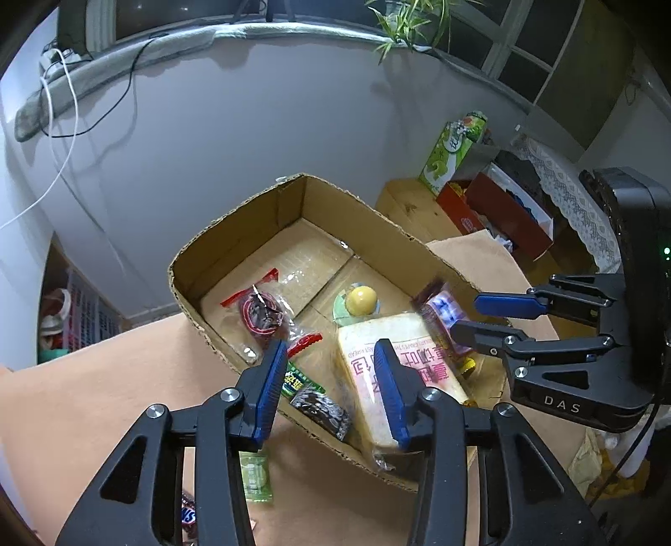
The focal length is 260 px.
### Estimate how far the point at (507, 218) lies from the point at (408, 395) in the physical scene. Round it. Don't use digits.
Seventy-six centimetres

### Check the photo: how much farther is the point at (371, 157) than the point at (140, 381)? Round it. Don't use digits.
Fifty centimetres

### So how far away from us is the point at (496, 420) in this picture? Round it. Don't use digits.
Six centimetres

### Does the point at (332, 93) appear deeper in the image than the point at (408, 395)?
Yes

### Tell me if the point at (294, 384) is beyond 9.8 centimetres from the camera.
Yes

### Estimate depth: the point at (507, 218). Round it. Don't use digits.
Sixty-one centimetres

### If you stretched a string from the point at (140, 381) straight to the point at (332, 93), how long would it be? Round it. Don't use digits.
Fifty-eight centimetres

